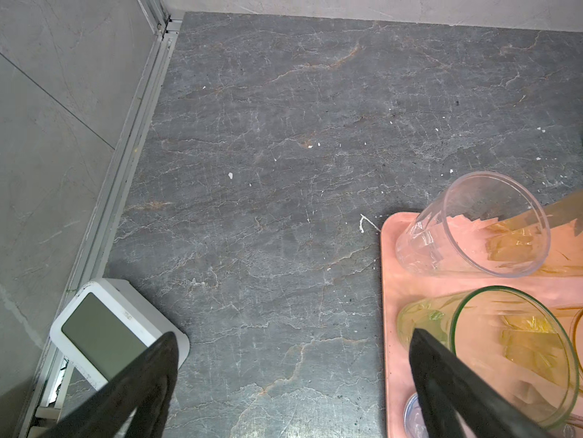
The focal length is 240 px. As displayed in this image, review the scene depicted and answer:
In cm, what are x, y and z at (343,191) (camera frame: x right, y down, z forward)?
(7.7, -3.9, 35.9)

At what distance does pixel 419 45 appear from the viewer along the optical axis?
0.432 meters

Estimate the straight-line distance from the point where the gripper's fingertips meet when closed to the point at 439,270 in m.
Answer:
0.209

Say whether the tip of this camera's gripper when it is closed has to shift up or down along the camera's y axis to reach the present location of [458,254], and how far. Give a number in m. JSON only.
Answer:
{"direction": "up", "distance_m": 0.021}

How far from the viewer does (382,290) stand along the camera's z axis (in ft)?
1.042

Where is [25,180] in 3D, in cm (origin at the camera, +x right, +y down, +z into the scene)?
(-33.3, -4.5, 30.9)

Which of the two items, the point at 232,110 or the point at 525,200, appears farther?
the point at 232,110

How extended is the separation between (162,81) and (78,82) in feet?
0.382

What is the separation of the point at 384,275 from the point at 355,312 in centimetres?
5.8

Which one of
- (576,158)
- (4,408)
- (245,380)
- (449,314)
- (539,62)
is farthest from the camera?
(539,62)

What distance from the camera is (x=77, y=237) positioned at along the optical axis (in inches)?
15.32

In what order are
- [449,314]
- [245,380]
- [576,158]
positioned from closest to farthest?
[449,314] → [245,380] → [576,158]

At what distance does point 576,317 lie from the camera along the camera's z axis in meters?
0.219

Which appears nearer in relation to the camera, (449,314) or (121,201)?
(449,314)

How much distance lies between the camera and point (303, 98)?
1.332 ft

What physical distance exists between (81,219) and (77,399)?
0.232 m

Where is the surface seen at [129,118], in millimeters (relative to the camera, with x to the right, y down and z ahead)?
(-306, -177, 459)

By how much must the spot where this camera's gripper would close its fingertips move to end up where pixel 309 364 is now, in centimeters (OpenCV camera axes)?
(2.2, 11.4, 20.4)

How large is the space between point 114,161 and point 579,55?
33.45 inches

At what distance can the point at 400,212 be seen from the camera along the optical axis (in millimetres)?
336

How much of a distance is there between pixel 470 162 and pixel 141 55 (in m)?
0.627

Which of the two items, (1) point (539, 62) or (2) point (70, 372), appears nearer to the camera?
(2) point (70, 372)

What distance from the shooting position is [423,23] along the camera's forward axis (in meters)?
0.447

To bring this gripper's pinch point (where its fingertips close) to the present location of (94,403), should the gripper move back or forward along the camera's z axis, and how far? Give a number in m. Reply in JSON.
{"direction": "back", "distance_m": 0.032}

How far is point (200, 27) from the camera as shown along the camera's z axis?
18.09 inches

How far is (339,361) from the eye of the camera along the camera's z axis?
0.300 meters

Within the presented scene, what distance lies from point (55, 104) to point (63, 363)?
321 millimetres
